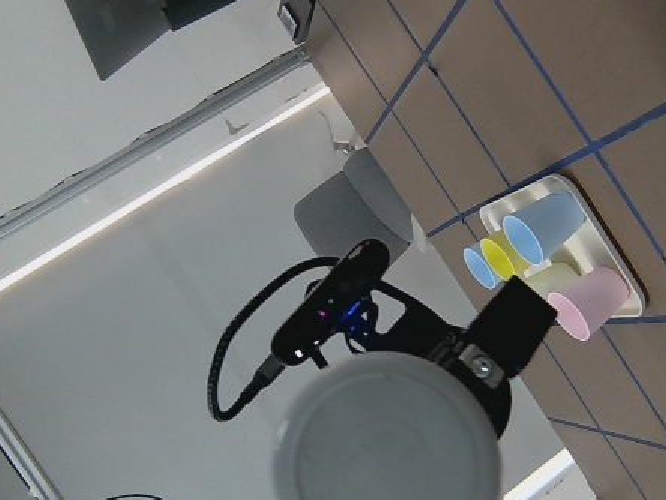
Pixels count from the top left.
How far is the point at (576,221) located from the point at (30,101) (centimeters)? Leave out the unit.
210.4
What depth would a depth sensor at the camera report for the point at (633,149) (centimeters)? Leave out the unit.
74.0
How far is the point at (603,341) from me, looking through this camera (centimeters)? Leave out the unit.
104.9
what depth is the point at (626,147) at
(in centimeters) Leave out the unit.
74.8
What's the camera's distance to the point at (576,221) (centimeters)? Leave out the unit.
88.9
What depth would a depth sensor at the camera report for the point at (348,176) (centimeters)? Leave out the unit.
243.4
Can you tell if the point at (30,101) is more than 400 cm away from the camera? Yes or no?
no
